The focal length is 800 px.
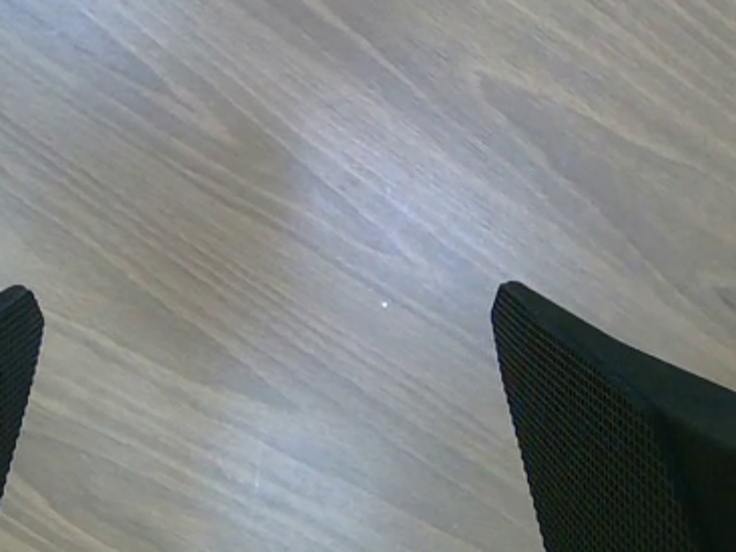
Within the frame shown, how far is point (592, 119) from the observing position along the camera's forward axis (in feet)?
1.03

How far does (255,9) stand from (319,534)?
206 mm

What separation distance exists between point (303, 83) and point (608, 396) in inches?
8.27

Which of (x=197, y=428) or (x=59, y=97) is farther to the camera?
(x=197, y=428)

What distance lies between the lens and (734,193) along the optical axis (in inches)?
13.07

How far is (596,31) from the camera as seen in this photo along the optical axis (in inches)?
12.03

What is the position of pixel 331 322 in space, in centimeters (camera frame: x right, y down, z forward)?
(-1.4, 1.7, 30.8)

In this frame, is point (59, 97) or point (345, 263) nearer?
point (59, 97)

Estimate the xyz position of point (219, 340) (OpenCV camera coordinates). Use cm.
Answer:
(-5.7, 2.4, 30.1)

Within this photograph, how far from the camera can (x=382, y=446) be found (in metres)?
0.32

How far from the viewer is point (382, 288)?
0.31 metres

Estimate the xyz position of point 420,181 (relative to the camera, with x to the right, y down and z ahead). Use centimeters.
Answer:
(1.9, -3.6, 30.4)

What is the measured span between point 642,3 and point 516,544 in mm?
224

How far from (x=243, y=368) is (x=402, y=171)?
0.10 m

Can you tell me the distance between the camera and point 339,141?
0.965 ft

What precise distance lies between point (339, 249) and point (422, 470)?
0.10 metres

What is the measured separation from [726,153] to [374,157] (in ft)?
0.47

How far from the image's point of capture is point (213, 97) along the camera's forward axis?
0.28 metres

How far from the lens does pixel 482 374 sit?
0.33 m

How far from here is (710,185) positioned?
0.33 meters

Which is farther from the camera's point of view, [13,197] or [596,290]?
[596,290]
